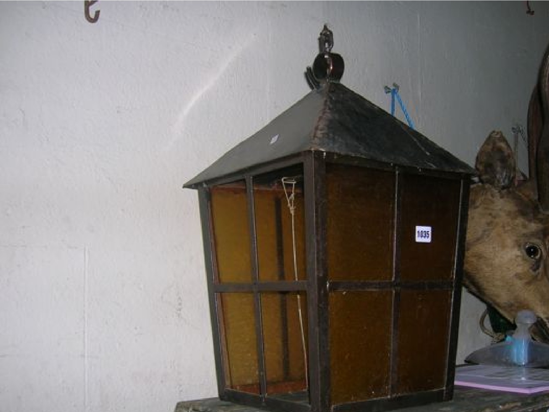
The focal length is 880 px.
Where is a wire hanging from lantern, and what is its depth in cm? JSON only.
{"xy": [290, 206], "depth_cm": 150.9}
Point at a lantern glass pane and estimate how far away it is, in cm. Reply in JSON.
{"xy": [360, 223], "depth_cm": 132.3}
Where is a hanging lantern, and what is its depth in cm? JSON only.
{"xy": [335, 257], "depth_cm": 129.2}
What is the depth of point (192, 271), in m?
1.563
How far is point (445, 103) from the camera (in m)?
2.104
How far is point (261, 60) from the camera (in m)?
1.695
